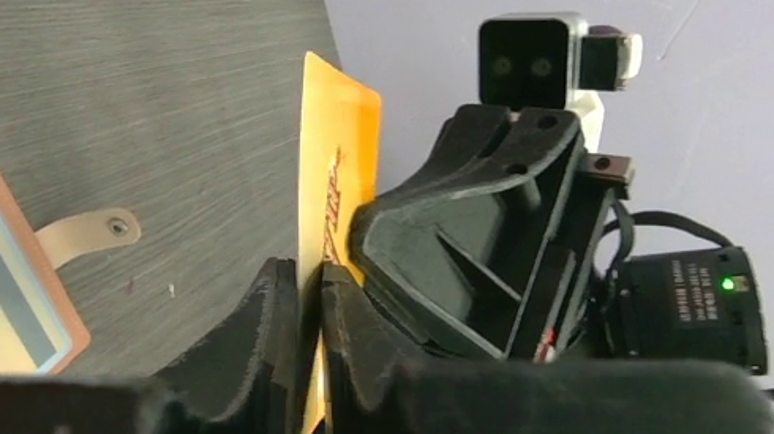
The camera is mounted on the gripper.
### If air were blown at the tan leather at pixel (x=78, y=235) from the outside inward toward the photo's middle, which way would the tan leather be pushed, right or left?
right

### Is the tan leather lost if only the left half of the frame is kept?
no

